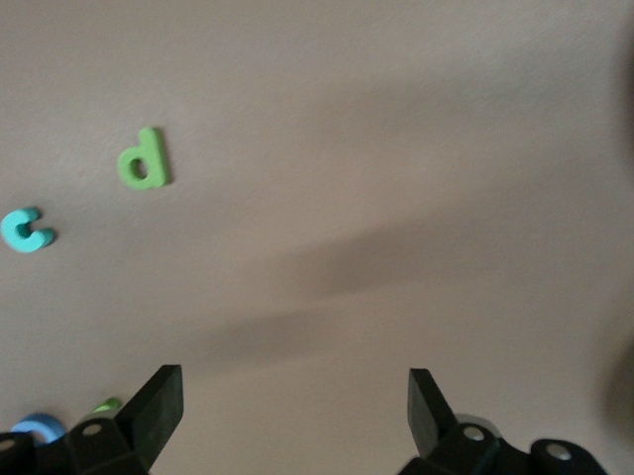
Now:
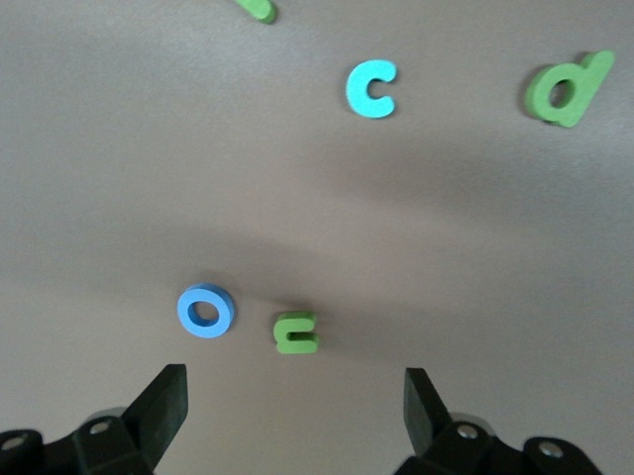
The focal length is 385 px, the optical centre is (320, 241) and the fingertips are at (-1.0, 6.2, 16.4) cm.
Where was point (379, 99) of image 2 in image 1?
[30, 236]
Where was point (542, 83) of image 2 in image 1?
[121, 168]
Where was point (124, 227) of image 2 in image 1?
out of view
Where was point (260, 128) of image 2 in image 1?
out of view
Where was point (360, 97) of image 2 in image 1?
[15, 240]
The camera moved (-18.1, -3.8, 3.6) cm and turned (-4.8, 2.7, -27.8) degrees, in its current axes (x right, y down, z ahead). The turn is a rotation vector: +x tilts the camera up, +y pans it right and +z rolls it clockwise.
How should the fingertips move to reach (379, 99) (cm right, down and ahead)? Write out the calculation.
Same point in image 1: (30, 236)
Lens distortion: small
Corrected for the turn = (30, 236) rotated by (4.8, -2.7, 27.8) degrees = (41, 57)
Disparity in x = 41 - 379 = -338 px
Pixels from centre = 41 - 320 = -279 px
Depth = (focal length * move right - pixels from centre * move ahead) / disparity = (385 * (-18.1) - (-279) * 3.6) / (-338) = (-6968.5 - (-1004.4)) / (-338) = -5964.1 / (-338) = 17.6 cm
Right of the camera = (x - centre x) * depth / focal length = (379 - 320) * 17.6 / 385 = 2.7 cm
Down from the camera = (y - centre y) * depth / focal length = (99 - 241) * 17.6 / 385 = -6.5 cm
From the fingertips = (right, down, depth) - fingertips = (2.7, -6.5, 17.6) - (-1.0, 6.2, 16.4) = (3.7, -12.7, 1.2) cm
Would the fingertips close on that exact spot? no
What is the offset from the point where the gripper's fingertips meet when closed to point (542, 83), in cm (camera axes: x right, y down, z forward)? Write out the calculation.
Same point in image 1: (121, 168)
Lens distortion: small
Corrected for the turn = (121, 168) rotated by (4.8, -2.7, 27.8) degrees = (160, 39)
Disparity in x = 160 - 542 = -382 px
Pixels from centre = 160 - 320 = -160 px
Depth = (focal length * move right - pixels from centre * move ahead) / disparity = (385 * (-18.1) - (-160) * 3.6) / (-382) = (-6968.5 - (-576)) / (-382) = -6392.5 / (-382) = 16.7 cm
Right of the camera ~ 9.8 cm
Down from the camera ~ -6.9 cm
From the fingertips = (right, down, depth) - fingertips = (9.8, -6.9, 16.7) - (-1.0, 6.2, 16.4) = (10.8, -13.1, 0.3) cm
Would the fingertips close on that exact spot? no
